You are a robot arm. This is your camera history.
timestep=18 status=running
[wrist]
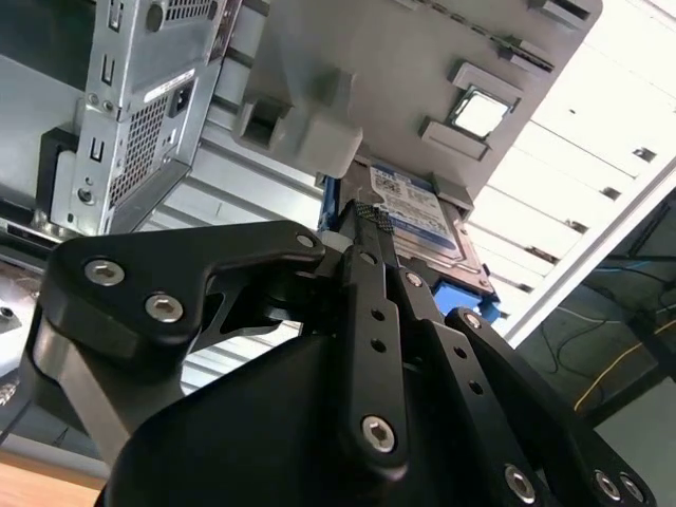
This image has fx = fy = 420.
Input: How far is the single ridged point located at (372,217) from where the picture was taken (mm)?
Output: ~162 millimeters
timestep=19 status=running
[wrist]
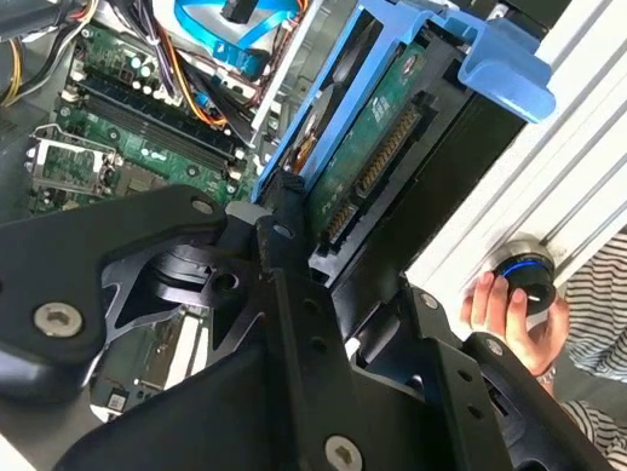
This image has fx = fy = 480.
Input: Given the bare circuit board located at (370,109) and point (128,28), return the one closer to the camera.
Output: the bare circuit board located at (370,109)
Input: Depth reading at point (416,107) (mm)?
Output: ~114 millimeters
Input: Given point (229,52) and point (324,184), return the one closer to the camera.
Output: point (324,184)
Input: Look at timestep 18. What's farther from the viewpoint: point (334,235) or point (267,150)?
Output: point (267,150)
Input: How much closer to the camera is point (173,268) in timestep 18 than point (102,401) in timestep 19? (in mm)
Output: 305 millimeters
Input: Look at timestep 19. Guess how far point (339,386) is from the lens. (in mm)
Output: ~74 millimeters
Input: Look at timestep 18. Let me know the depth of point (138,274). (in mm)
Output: ~76 millimeters
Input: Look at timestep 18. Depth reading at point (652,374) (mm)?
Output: ~1601 millimeters
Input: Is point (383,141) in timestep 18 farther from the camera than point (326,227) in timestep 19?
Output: yes
